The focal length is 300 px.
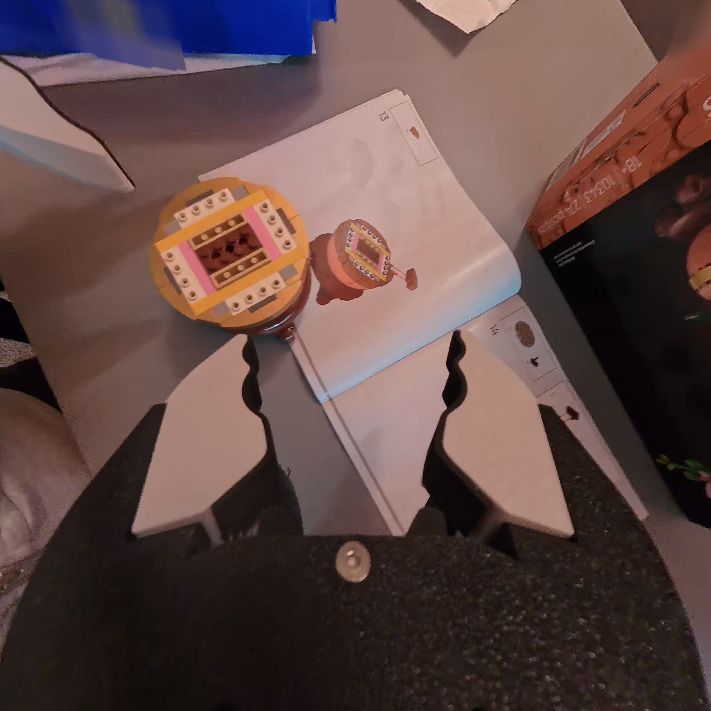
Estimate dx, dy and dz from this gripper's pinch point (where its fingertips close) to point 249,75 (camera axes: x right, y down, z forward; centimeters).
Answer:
(-8.3, -21.4, 9.5)

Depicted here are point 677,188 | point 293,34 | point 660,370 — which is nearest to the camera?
point 677,188

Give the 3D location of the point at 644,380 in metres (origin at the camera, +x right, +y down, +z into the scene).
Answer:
(0.203, 0.018, 0.210)

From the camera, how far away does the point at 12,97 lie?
0.327ft

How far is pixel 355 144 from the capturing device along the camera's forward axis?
240 millimetres

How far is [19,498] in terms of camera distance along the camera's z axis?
0.186 m

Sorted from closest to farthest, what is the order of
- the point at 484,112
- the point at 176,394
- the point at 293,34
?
the point at 176,394 → the point at 293,34 → the point at 484,112

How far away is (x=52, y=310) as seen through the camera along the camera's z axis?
211mm

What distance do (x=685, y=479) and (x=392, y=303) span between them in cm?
24.6

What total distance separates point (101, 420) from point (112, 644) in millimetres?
219

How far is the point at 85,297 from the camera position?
0.699ft

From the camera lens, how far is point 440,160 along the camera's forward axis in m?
0.243

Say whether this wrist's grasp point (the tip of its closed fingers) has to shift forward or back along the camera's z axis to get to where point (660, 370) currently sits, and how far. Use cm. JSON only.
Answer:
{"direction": "forward", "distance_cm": 5.3}

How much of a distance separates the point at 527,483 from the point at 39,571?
0.094m

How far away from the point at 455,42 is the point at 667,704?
0.383 metres

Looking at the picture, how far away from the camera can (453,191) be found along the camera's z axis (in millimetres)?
241

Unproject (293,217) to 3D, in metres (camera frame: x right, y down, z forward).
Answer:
(-0.034, -0.077, 0.165)

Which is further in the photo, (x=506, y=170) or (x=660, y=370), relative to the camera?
(x=506, y=170)

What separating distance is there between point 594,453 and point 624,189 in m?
0.184

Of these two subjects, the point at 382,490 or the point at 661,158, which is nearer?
the point at 661,158

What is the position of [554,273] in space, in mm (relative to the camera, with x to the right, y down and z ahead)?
(159, -65, 238)

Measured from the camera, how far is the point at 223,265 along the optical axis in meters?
0.159

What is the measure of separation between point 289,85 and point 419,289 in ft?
0.643

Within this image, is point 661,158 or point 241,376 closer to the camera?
point 241,376

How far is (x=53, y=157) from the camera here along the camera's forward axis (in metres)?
0.114

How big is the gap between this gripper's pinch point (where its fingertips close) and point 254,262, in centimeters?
6.8

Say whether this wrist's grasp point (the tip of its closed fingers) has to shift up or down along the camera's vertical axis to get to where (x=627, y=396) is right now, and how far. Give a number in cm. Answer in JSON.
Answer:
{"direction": "down", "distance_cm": 4.2}
